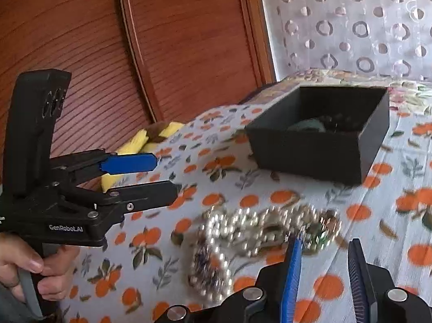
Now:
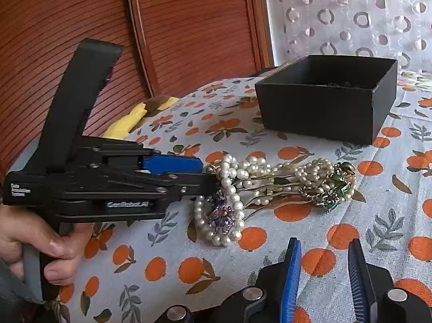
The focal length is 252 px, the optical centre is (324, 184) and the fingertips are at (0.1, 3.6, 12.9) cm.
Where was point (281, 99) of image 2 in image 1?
[269, 143]
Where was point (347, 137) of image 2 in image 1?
[337, 178]
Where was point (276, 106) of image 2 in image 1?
[265, 149]
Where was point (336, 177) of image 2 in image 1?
[319, 227]
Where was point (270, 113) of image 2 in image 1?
[261, 155]
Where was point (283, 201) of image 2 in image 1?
[271, 251]
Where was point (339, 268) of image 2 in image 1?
[324, 317]
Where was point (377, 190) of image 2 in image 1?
[364, 237]
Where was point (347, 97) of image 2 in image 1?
[333, 142]
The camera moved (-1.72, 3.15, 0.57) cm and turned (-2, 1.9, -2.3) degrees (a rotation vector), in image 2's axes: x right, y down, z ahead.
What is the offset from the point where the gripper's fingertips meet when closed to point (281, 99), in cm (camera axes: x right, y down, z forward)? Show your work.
Same point in image 1: (269, 143)
Lens distortion: too large to triangulate
Estimated depth ≈ 23.9 cm
Right of the camera ≈ -4.3 cm
Down from the camera ≈ -8.5 cm
From the fingertips = (right, down, depth) - fingertips = (-4.3, -8.5, 23.9) - (0.1, 3.6, 12.9) = (-4.4, -12.1, 11.0) cm
Between the fingers? no
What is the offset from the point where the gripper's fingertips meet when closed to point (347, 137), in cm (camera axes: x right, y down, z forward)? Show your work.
Same point in image 1: (337, 178)
Lens distortion: small
With the camera's turn undone = (337, 178) rotated by (2, -1.9, 2.3) degrees = (329, 170)
Parallax in y = 170 - 137 = 33 px
Pixels from centre = 170 - 184 = -14 px
Depth = (focal length × move down - pixels from centre × move ahead) / parallax = (252 × 3.15 - (-14) × 0.57) / 33 = (793.8 - (-7.98)) / 33 = 801.78 / 33 = 24.3 cm
Right of the camera = (x - centre x) × depth / focal length = (347 - 324) × 24.3 / 252 = 2.2 cm
Down from the camera = (y - centre y) × depth / focal length = (137 - 184) × 24.3 / 252 = -4.5 cm
From the fingertips = (right, down, depth) - fingertips = (2.2, -4.5, 24.3) - (0.1, 3.6, 12.9) = (2.1, -8.1, 11.4) cm
Between the fingers? no
